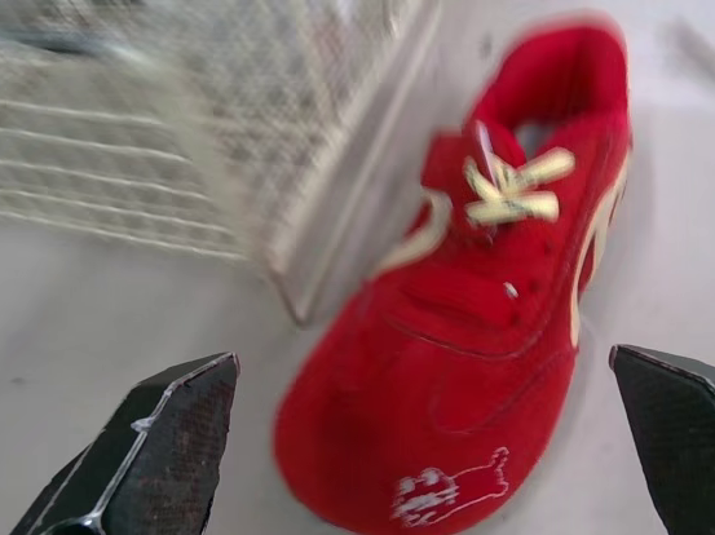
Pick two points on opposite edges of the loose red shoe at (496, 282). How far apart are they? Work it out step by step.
Actual span ≈ 16.2 cm
Endpoints: (352, 530), (627, 57)
Apparent span = √((627 - 352)² + (530 - 57)²) = 547 px
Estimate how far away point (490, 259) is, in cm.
13.7
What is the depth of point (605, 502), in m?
0.142
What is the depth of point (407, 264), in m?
0.162
